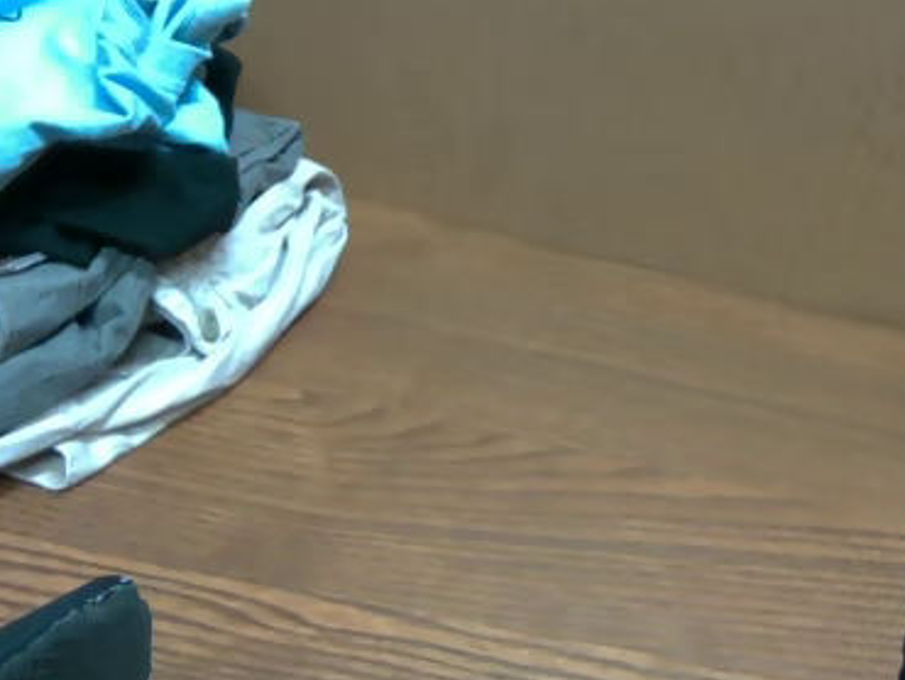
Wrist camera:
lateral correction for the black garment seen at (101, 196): left by 18 cm
